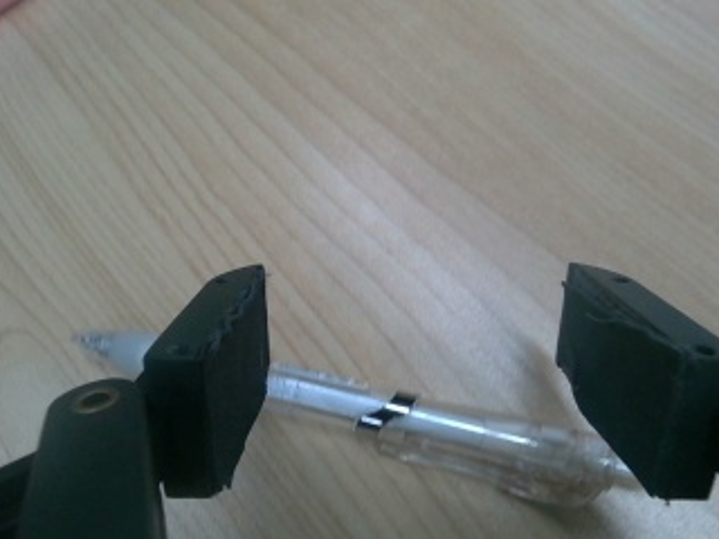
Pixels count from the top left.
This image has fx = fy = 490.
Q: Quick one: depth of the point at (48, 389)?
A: By my estimate, the point at (48, 389) is 0.139 m from the camera.
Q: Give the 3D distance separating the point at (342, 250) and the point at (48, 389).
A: The segment joining the point at (342, 250) and the point at (48, 389) has a length of 0.092 m.
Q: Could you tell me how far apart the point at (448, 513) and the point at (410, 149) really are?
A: The real-world distance between the point at (448, 513) and the point at (410, 149) is approximately 0.103 m.
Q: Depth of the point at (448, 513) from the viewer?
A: From the viewpoint of this photo, the point at (448, 513) is 0.110 m away.
